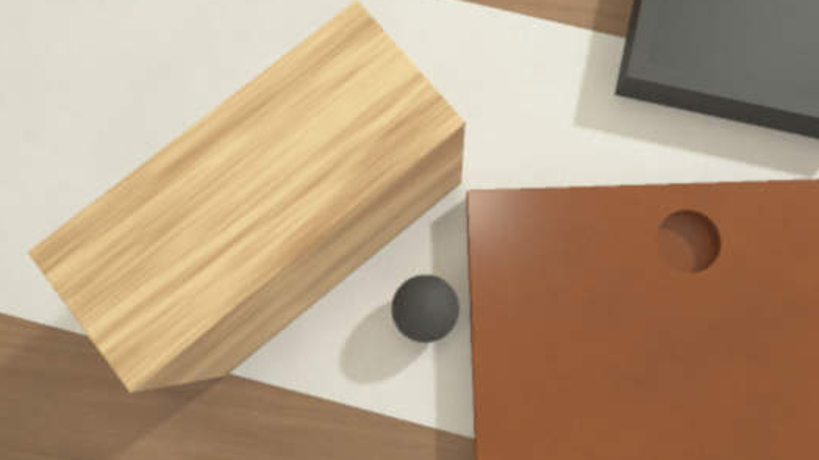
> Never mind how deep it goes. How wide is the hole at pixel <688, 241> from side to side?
2.9 centimeters
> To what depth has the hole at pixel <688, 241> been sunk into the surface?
0.9 centimeters
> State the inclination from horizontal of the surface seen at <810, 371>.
0 degrees
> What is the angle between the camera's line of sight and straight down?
12 degrees
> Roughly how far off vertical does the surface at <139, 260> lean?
90 degrees
